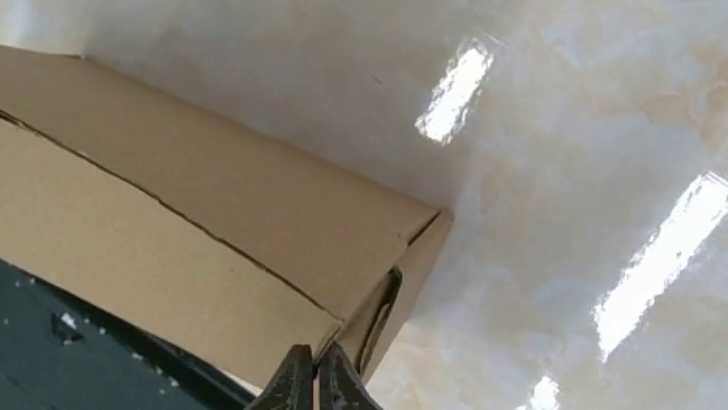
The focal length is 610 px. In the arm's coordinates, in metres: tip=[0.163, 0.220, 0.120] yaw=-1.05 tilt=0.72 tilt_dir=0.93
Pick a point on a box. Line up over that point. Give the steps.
Box: pixel (116, 222)
Spot straight below the gripper: (410, 266)
Gap right in the image ≈ -0.064 m
Gap up in the image ≈ 0.027 m
Image right, in the arm's axes = (cos(yaw), sin(yaw)) = (cos(-1.05), sin(-1.05)) = (0.498, -0.867)
Image up, in the arm's axes = (-sin(yaw), cos(yaw)) = (0.867, 0.498)
Move = gap right × image right + gap up × image up = -0.064 × (0.498, -0.867) + 0.027 × (0.867, 0.498) = (-0.008, 0.069) m
Goal = tip + move = (0.163, 0.220) + (-0.008, 0.069) = (0.155, 0.289) m
Length of the move = √((-0.008)² + 0.069²) = 0.069 m
Already lined up (within 0.02 m)? 0.069 ≥ 0.02, so no
